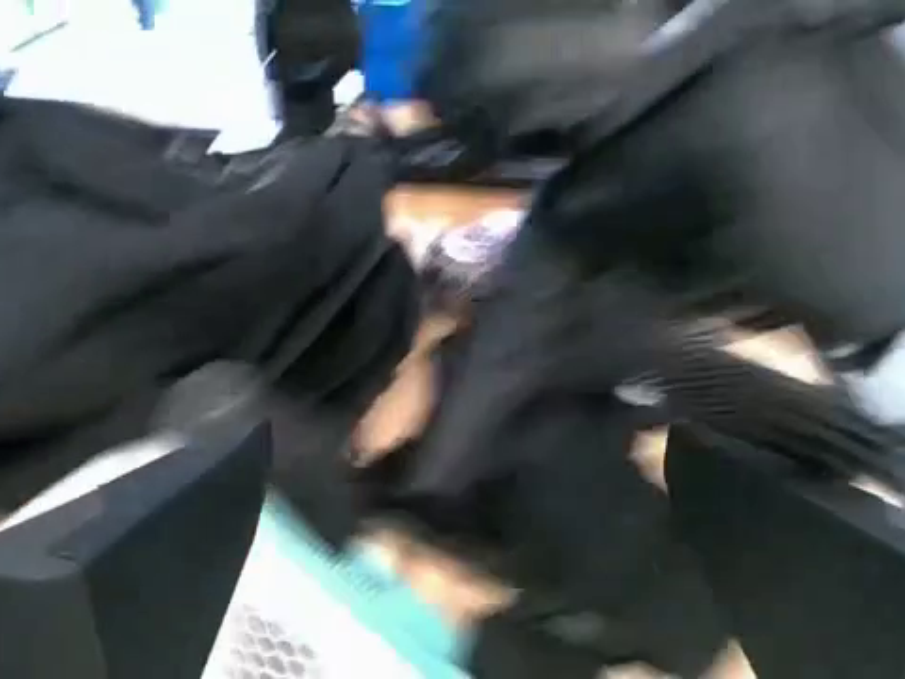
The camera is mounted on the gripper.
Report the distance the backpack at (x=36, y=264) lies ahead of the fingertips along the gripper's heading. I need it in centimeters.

About 15.3 centimeters

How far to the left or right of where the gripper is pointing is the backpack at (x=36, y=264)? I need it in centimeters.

Left: 17.0 centimeters

